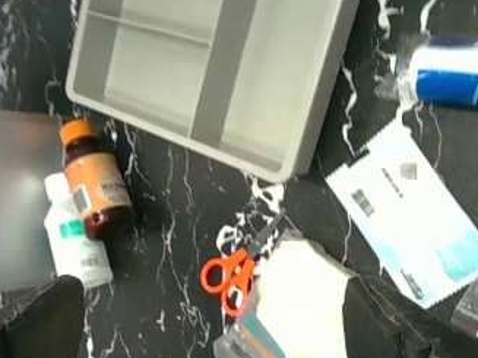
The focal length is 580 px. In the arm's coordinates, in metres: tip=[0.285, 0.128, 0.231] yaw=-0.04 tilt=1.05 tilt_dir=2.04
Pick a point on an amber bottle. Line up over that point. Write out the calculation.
Amber bottle: at (94, 174)
Going straight down, the gripper lands at: (470, 245)
Error right in the image ≈ -0.278 m
Error up in the image ≈ 0.046 m
Image right, in the arm's axes = (cos(yaw), sin(yaw)) = (cos(-0.04), sin(-0.04)) = (0.999, -0.040)
Image up, in the arm's axes = (-sin(yaw), cos(yaw)) = (0.040, 0.999)
Move = error right · image right + error up · image up = -0.278 · (0.999, -0.040) + 0.046 · (0.040, 0.999) = (-0.276, 0.057) m
Target = tip + move = (0.285, 0.128) + (-0.276, 0.057) = (0.009, 0.185) m
Length of the move = √((-0.276)² + 0.057²) = 0.282 m
Lined up before the move (within 0.02 m)? 0.282 ≥ 0.02, so no
